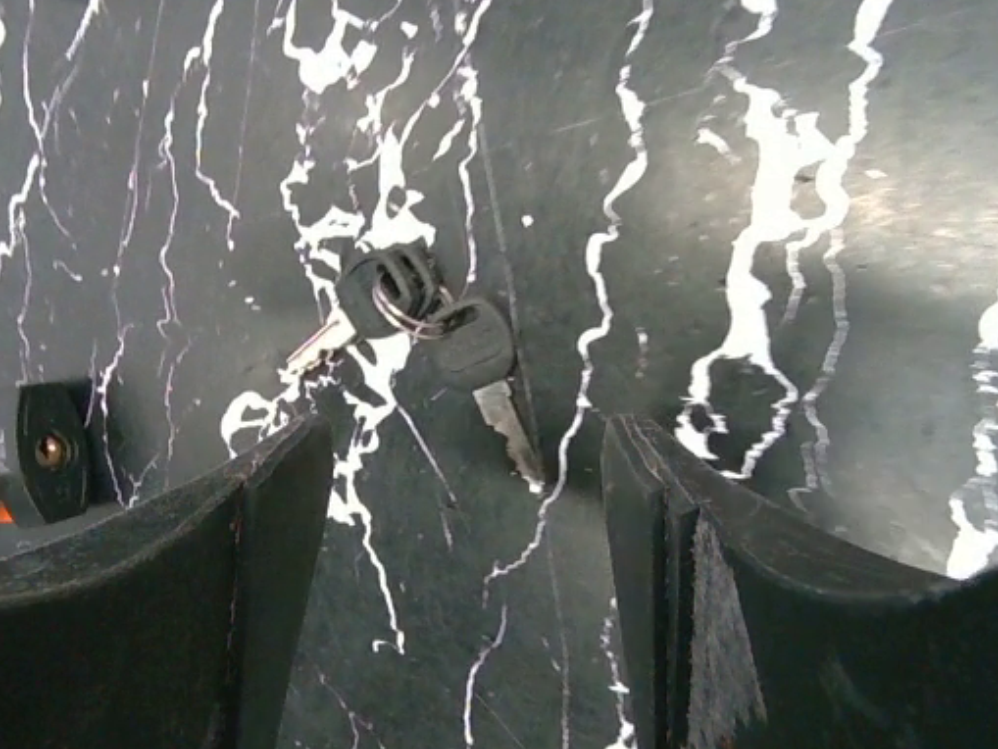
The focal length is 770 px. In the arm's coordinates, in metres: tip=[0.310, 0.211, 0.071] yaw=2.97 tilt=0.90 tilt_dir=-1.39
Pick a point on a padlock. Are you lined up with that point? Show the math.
Padlock: at (24, 434)
Spot straight below the gripper: (556, 397)
Error right in the image ≈ -0.168 m
Error up in the image ≈ -0.018 m
Image right, in the arm's axes = (cos(yaw), sin(yaw)) = (cos(2.97), sin(2.97)) = (-0.985, 0.171)
Image up, in the arm's axes = (-sin(yaw), cos(yaw)) = (-0.171, -0.985)
Move = error right * image right + error up * image up = -0.168 * (-0.985, 0.171) + (-0.018) * (-0.171, -0.985) = (0.169, -0.011) m
New position = tip + move = (0.310, 0.211) + (0.169, -0.011) = (0.479, 0.200) m
Distance to move = sqrt(0.169^2 + (-0.011)^2) = 0.169 m
Lined up (within 0.02 m)? 0.169 >= 0.02, so no
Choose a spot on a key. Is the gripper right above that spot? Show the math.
Key: at (473, 353)
Spot straight below the gripper: (556, 397)
Error right in the image ≈ -0.021 m
Error up in the image ≈ 0.012 m
Image right, in the arm's axes = (cos(yaw), sin(yaw)) = (cos(2.97), sin(2.97)) = (-0.985, 0.171)
Image up, in the arm's axes = (-sin(yaw), cos(yaw)) = (-0.171, -0.985)
Move = error right * image right + error up * image up = -0.021 * (-0.985, 0.171) + 0.012 * (-0.171, -0.985) = (0.019, -0.015) m
New position = tip + move = (0.310, 0.211) + (0.019, -0.015) = (0.329, 0.196) m
Distance to move = sqrt(0.019^2 + (-0.015)^2) = 0.024 m
Lined up (within 0.02 m)? 0.024 >= 0.02, so no
